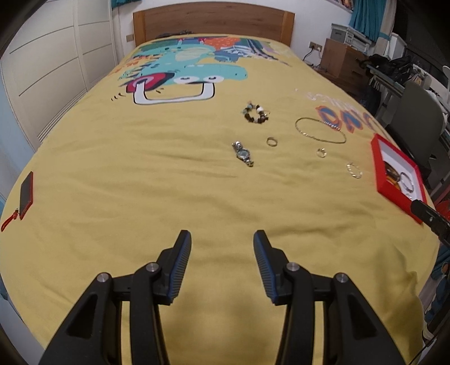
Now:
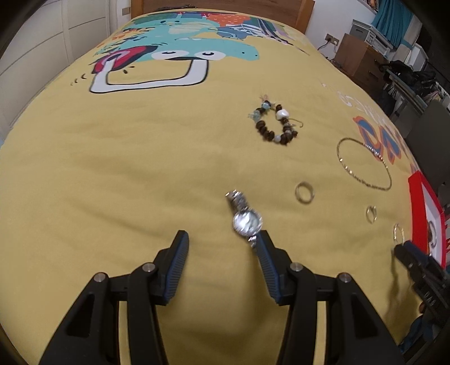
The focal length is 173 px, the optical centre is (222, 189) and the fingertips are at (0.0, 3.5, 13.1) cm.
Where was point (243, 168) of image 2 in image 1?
[239, 133]
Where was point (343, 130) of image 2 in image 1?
[302, 114]
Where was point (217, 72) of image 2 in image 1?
[220, 90]
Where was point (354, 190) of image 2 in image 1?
[305, 141]
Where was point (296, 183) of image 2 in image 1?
[267, 138]
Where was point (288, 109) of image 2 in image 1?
[263, 107]
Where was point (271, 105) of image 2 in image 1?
[253, 106]
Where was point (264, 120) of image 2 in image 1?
[248, 113]
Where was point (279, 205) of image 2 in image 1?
[258, 147]
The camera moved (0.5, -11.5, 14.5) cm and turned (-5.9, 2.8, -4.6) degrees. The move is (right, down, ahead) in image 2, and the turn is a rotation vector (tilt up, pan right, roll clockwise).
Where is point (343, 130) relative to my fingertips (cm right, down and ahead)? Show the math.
In image 1: (302, 114)
Lens distortion: too large to triangulate
Depth by eye ≈ 21.7 cm
Right of the camera ≈ 19.4 cm
Down from the camera ≈ -9.5 cm
From the fingertips = (right, down, depth) - fingertips = (19.4, -9.5, 21.7) - (0.0, 3.5, 13.1) = (19.4, -13.0, 8.6) cm
Would closing now pinch that exact spot? no
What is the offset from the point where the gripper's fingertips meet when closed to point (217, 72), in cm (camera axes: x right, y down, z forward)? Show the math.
In image 1: (220, 90)
Lens distortion: too large to triangulate
Depth by eye ≈ 24.2 cm
Right of the camera ≈ -0.9 cm
Down from the camera ≈ -19.6 cm
From the fingertips = (right, down, depth) - fingertips = (-0.9, -19.6, 24.2) - (0.0, 3.5, 13.1) = (-0.9, -23.1, 11.1) cm
Would closing now pinch that exact spot? no
